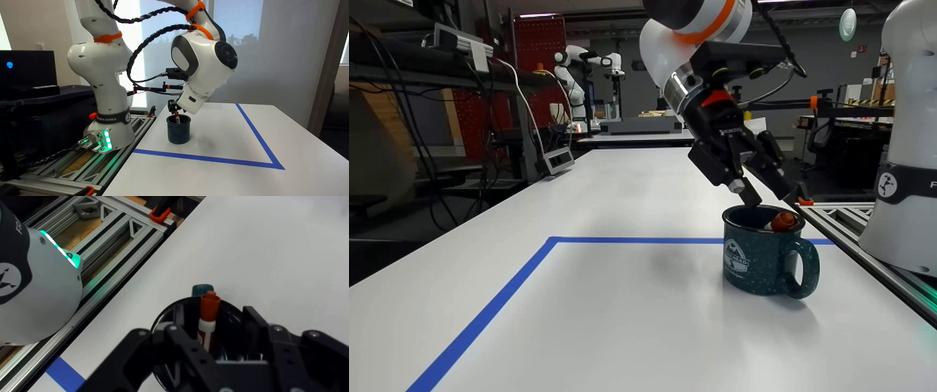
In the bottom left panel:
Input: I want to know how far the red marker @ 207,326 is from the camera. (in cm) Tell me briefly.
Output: Roughly 19.0 centimetres.
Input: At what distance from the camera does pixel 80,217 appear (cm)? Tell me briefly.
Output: Maybe 43.4 centimetres.
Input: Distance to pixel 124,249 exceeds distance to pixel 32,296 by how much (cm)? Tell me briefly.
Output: By about 12.2 centimetres.
